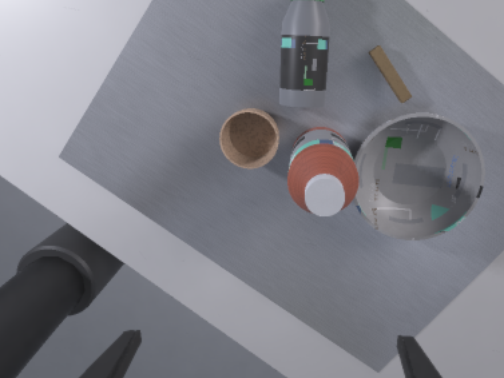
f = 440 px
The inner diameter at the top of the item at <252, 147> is 5 cm.
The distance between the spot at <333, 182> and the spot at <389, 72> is 15 cm.
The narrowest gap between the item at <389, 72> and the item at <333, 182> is 7 cm.
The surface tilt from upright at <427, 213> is 50°.
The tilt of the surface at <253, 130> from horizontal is 0°.
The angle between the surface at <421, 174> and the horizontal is 0°.
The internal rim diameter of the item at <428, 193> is 12 cm.
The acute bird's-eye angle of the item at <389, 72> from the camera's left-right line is 53°.
